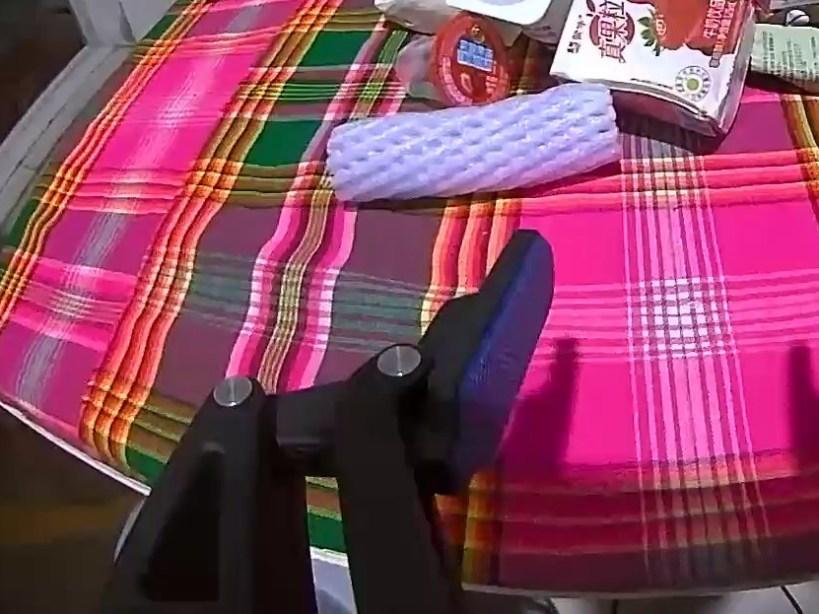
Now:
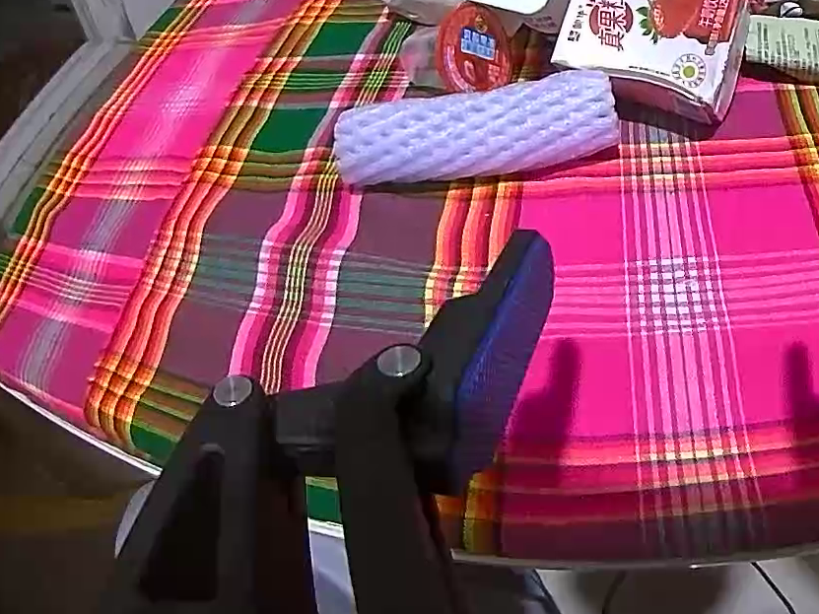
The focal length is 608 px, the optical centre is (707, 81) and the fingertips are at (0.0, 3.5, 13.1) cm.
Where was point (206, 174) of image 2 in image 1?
[199, 188]
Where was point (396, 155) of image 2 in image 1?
[391, 171]
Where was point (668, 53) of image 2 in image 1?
[671, 65]
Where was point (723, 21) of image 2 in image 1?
[728, 31]
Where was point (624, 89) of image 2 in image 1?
[626, 102]
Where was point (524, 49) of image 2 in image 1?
[523, 60]
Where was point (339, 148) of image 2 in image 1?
[333, 164]
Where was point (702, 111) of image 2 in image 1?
[706, 125]
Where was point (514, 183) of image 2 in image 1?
[512, 200]
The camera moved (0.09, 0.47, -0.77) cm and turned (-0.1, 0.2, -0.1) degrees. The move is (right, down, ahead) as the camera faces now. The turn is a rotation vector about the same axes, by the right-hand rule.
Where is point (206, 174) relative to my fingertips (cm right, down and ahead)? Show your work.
Match in image 1: (199, 188)
Lens distortion: too large to triangulate
Estimated depth ≈ 20.9 cm
Right of the camera ≈ -23.4 cm
Down from the camera ≈ 4.4 cm
Offset = (right, down, depth) - fingertips = (-23.4, 4.4, 20.9) - (0.0, 3.5, 13.1) = (-23.4, 0.9, 7.8) cm
Between the fingers? no
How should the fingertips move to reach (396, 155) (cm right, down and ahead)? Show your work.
Match in image 1: (391, 171)
Lens distortion: too large to triangulate
Estimated depth ≈ 20.7 cm
Right of the camera ≈ -11.7 cm
Down from the camera ≈ 2.8 cm
Offset = (right, down, depth) - fingertips = (-11.7, 2.8, 20.7) - (0.0, 3.5, 13.1) = (-11.7, -0.7, 7.6) cm
Between the fingers? no
